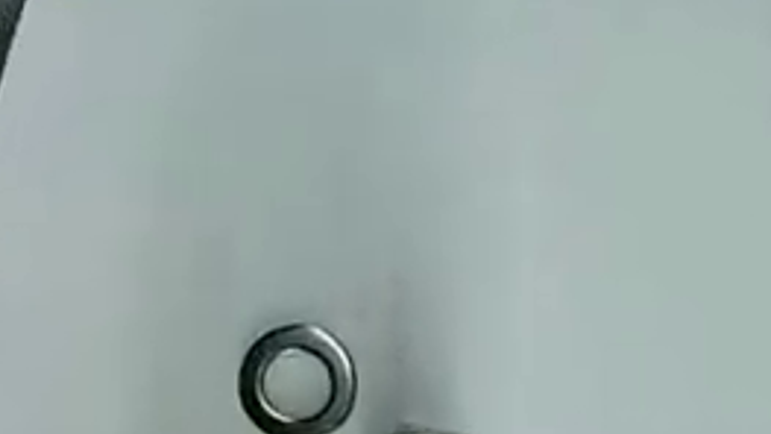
<question>teleop here, will the shiny steel washer seen at (306, 338) fit between the pads at 2 cm open? (Y/N)</question>
<answer>N</answer>
<question>From where this photo was taken, how far away is the shiny steel washer seen at (306, 338)?</question>
<answer>18.8 cm</answer>
